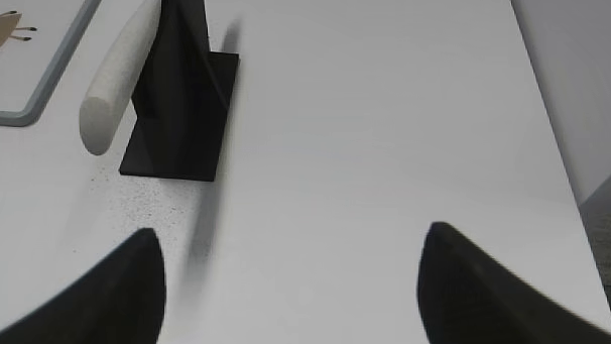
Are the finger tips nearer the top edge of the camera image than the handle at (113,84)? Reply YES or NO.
NO
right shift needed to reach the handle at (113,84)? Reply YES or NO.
NO
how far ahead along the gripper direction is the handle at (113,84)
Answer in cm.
16.2 centimetres
